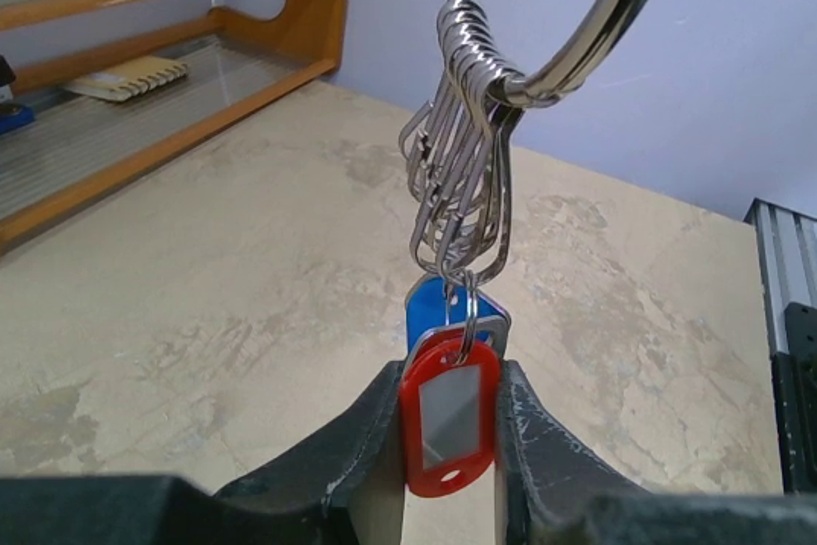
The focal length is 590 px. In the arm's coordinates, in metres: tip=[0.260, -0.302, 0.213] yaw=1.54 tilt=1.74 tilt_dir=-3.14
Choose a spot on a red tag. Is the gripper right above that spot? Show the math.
Red tag: pixel (429, 478)
Going straight down, the gripper lands at: (454, 374)
Error right in the image ≈ -0.004 m
Error up in the image ≈ -0.026 m
Image right, in the arm's axes = (cos(yaw), sin(yaw)) = (cos(1.54), sin(1.54)) = (0.031, 1.000)
Image up, in the arm's axes = (-sin(yaw), cos(yaw)) = (-1.000, 0.031)
Move = error right × image right + error up × image up = -0.004 × (0.031, 1.000) + (-0.026) × (-1.000, 0.031) = (0.026, -0.005) m
New position = tip + move = (0.260, -0.302) + (0.026, -0.005) = (0.286, -0.307) m
Distance to move = √(0.026² + (-0.005)²) = 0.026 m
Lined up (within 0.02 m)? 0.026 ≥ 0.02, so no
